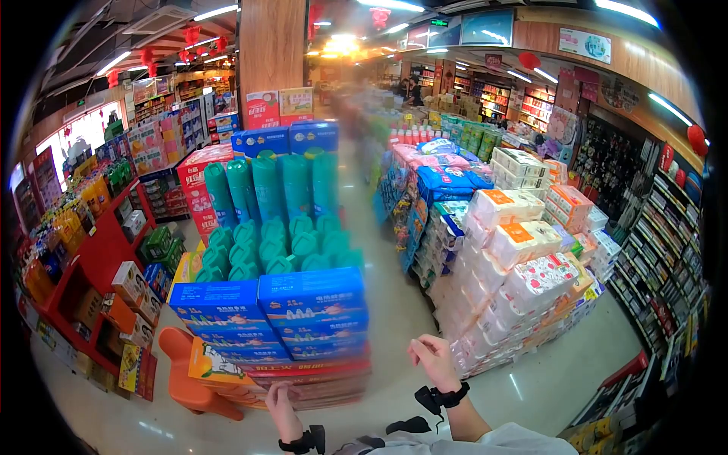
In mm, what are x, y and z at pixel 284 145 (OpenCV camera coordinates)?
(-201, -209, 542)

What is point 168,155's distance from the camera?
6.705 feet

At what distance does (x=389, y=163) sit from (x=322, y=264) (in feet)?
6.359

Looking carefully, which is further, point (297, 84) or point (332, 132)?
point (297, 84)

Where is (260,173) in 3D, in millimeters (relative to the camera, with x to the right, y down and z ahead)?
(-255, -135, 526)

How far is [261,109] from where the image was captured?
1.482m

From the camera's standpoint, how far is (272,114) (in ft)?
5.028

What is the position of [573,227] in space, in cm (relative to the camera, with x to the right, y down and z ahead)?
(157.7, -0.3, 121.8)

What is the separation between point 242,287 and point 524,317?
41.85 inches

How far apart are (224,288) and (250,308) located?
0.061m

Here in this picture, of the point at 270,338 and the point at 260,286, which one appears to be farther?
the point at 270,338

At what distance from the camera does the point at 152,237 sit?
1.520m

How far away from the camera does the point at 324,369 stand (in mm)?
605

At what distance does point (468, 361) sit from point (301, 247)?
3.663ft

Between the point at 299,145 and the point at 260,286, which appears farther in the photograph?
the point at 299,145

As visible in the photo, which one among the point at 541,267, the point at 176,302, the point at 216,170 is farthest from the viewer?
the point at 541,267

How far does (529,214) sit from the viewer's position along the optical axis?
0.985 metres

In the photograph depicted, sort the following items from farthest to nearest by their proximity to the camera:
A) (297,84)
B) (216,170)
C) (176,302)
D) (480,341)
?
(297,84) → (480,341) → (216,170) → (176,302)

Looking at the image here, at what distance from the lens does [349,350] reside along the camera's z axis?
535 millimetres

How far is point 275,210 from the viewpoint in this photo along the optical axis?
584mm

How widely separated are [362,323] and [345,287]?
122 millimetres

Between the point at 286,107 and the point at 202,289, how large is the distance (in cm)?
159.6

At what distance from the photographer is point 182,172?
2.332 feet
